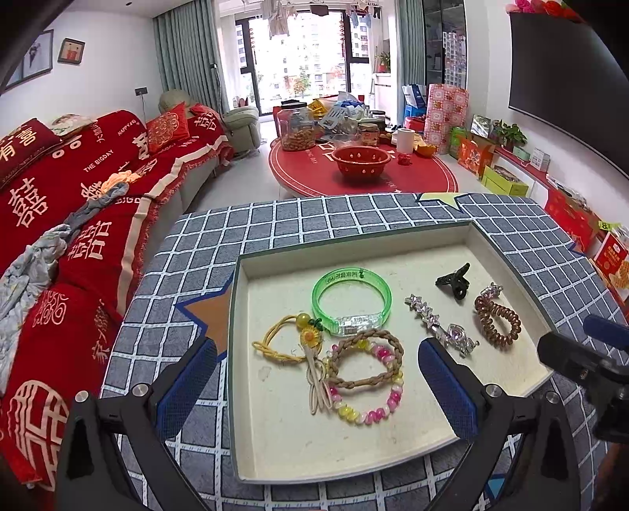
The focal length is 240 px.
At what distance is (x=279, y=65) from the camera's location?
3103mm

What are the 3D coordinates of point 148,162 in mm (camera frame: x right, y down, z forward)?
(-1097, -692, 1182)

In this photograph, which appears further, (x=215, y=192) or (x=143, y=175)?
(x=215, y=192)

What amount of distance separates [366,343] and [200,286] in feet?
0.649

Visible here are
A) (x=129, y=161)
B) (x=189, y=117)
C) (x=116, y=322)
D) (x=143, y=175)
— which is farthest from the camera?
(x=189, y=117)

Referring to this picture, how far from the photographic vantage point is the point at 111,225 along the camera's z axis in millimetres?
659

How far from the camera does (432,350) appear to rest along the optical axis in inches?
3.61

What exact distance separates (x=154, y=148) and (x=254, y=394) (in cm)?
207.3

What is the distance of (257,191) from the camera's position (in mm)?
1649

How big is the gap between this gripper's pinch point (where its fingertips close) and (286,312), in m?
0.103

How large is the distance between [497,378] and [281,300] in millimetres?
223

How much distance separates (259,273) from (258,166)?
204.1 centimetres

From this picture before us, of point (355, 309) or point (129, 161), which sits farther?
point (129, 161)

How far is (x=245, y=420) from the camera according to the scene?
0.491 feet

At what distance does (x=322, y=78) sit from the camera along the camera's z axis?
3356 mm

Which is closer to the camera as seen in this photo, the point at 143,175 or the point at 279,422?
the point at 279,422

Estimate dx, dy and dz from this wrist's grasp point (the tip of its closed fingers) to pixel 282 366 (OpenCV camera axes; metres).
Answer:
(-0.029, 0.046, 0.059)

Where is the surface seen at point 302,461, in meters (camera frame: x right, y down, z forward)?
(-0.011, 0.137, 0.133)

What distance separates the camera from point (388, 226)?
0.319 meters

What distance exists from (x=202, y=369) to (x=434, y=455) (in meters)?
0.169

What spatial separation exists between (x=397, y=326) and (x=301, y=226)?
0.194 m

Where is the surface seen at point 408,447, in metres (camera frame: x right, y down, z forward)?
(0.066, 0.129, 0.131)

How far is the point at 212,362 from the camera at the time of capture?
0.097m

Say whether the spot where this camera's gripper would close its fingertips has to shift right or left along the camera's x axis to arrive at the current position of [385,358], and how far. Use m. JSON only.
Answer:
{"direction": "right", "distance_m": 0.056}

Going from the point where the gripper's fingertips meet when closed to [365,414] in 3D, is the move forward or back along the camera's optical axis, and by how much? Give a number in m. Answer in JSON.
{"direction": "forward", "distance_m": 0.019}

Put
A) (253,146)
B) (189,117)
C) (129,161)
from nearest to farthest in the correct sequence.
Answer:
(129,161) → (189,117) → (253,146)

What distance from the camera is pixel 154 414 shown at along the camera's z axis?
0.052 meters
